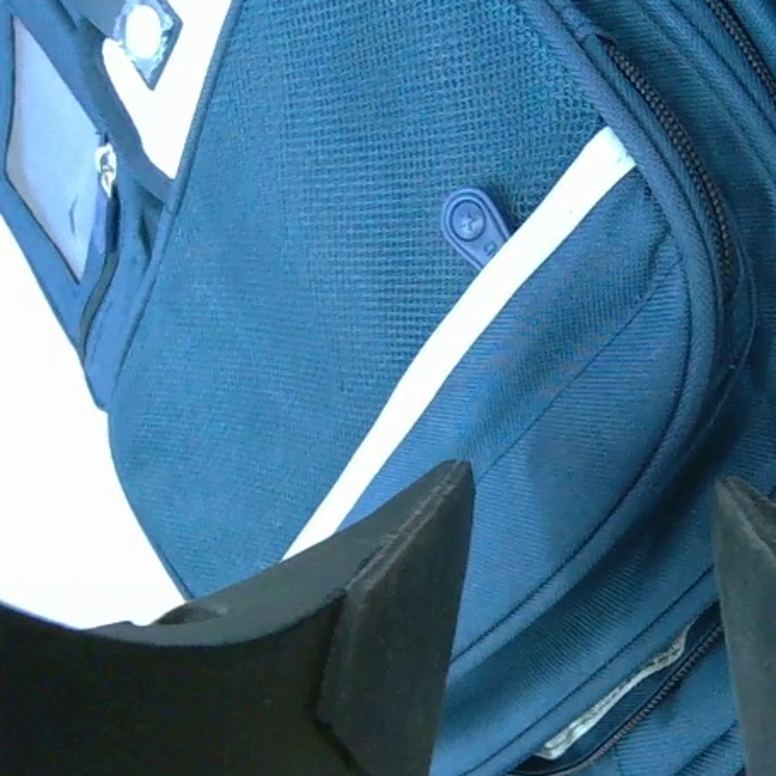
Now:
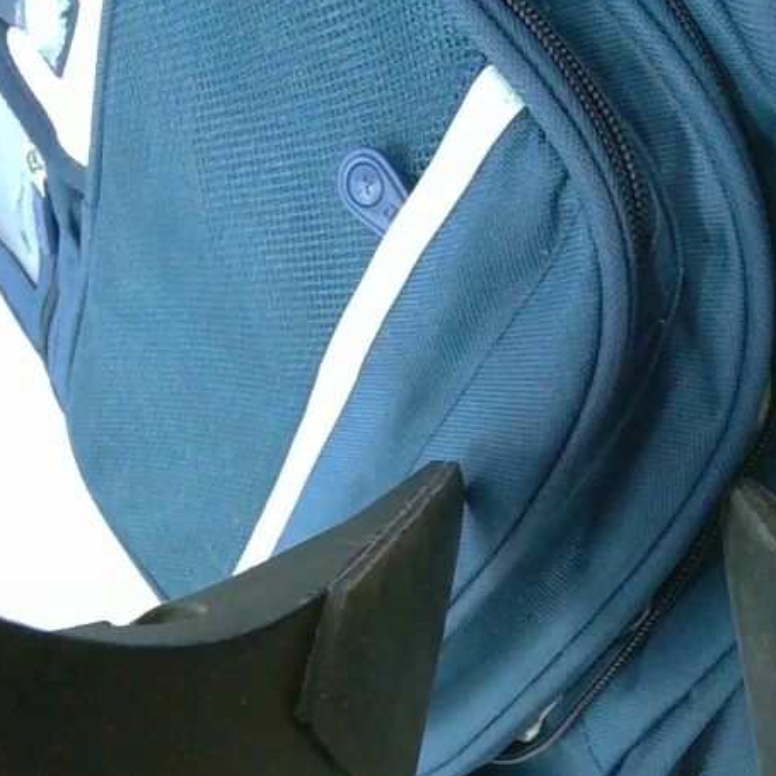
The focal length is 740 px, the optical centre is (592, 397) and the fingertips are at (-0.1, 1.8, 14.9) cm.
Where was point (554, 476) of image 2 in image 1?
[627, 502]
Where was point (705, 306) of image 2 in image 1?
out of view
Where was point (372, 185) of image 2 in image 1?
[475, 221]
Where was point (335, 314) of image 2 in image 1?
[415, 335]
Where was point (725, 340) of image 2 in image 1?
out of view
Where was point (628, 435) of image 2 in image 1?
[691, 468]
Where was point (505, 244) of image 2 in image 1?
[601, 287]
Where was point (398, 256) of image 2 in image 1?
[494, 289]
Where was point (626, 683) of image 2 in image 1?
[666, 713]
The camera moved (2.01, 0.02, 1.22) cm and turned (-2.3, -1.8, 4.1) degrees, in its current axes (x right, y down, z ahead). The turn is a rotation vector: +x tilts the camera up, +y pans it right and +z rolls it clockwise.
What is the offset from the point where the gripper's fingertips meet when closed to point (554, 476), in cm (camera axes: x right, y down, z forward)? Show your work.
Match in image 1: (627, 502)
Lens distortion: small
With the camera's turn undone = (627, 502) rotated by (2.3, 1.8, -4.1) degrees = (656, 468)
Shift in x = 656 − 554 = 102 px
Pixels from centre = 656 − 592 = 64 px
Depth = (focal length × move right − pixels from centre × move ahead) ÷ shift = (740 × 2.01 − 64 × 1.22) ÷ 102 = (1487.4 − 78.08) ÷ 102 = 1409.32 ÷ 102 = 13.8 cm
Right of the camera = (x − centre x) × depth ÷ focal length = (554 − 592) × 13.8 ÷ 740 = -0.7 cm
Down from the camera = (y − centre y) × depth ÷ focal length = (476 − 397) × 13.8 ÷ 740 = 1.5 cm
From the fingertips = (right, down, depth) − fingertips = (-0.7, 1.5, 13.8) − (-0.1, 1.8, 14.9) = (-0.6, -0.3, -1.1) cm
Between the fingers? maybe
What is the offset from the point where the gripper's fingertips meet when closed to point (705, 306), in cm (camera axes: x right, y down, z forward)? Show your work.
Match in image 1: out of view, so can't triangulate
Estimated depth ≈ 13.2 cm
Right of the camera = (x − centre x) × depth ÷ focal length = (705 − 592) × 13.2 ÷ 740 = 2.0 cm
Down from the camera = (y − centre y) × depth ÷ focal length = (306 − 397) × 13.2 ÷ 740 = -1.6 cm
From the fingertips = (right, down, depth) − fingertips = (2.0, -1.6, 13.2) − (-0.1, 1.8, 14.9) = (2.1, -3.4, -1.7) cm
Between the fingers? no
